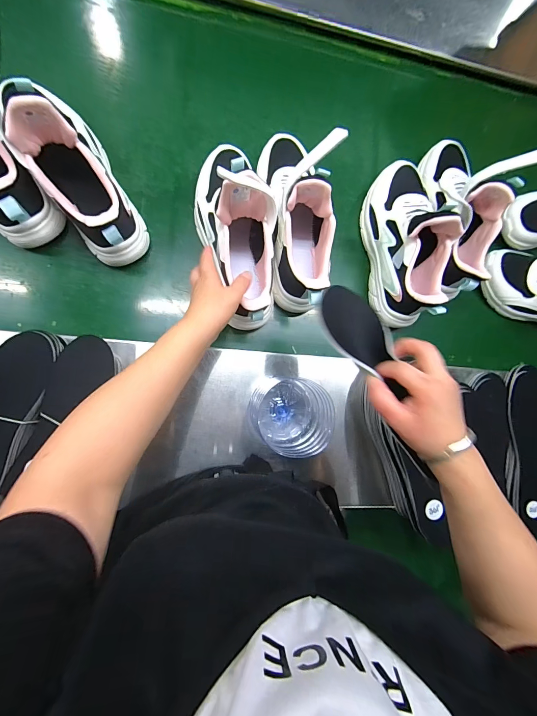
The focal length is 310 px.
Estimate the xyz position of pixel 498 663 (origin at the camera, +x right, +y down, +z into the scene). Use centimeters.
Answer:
(14.1, 18.7, 19.3)

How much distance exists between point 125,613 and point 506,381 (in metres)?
0.644

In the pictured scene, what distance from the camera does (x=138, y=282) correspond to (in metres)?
0.491

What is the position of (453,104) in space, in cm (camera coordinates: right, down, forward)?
(35.3, -48.4, 59.9)

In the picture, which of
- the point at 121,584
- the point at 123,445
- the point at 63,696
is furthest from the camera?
the point at 123,445

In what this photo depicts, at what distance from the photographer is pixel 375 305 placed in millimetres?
537

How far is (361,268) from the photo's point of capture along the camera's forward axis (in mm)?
559

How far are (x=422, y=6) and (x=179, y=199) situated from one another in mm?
579

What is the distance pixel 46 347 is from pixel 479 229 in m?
0.663

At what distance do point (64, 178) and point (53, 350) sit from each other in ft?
0.812

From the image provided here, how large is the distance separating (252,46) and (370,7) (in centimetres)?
21.3

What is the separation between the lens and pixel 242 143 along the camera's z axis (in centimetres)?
52.3

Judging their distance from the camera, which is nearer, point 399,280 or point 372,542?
point 399,280

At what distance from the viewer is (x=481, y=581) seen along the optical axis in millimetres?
290

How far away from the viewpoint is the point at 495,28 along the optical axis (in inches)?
23.48

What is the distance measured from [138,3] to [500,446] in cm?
96.7

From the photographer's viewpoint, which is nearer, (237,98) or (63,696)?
(63,696)

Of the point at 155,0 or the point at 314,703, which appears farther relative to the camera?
the point at 155,0

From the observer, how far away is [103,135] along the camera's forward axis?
18.67 inches

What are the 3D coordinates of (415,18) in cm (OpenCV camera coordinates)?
(26.7, -61.5, 56.8)

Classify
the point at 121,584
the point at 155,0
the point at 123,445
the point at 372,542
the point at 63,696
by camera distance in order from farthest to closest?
1. the point at 372,542
2. the point at 155,0
3. the point at 123,445
4. the point at 121,584
5. the point at 63,696

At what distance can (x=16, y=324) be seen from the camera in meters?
0.452

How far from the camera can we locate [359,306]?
349mm
